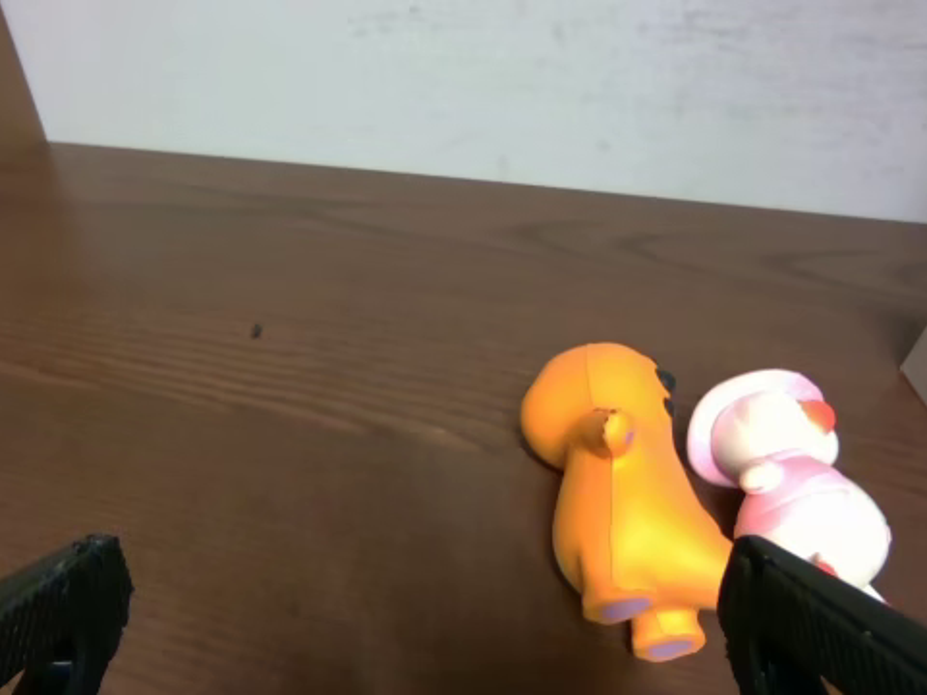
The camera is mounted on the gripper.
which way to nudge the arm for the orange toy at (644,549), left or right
right
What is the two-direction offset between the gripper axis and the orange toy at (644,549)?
8 centimetres right, then 9 centimetres down
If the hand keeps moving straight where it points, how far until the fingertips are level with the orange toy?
10 centimetres
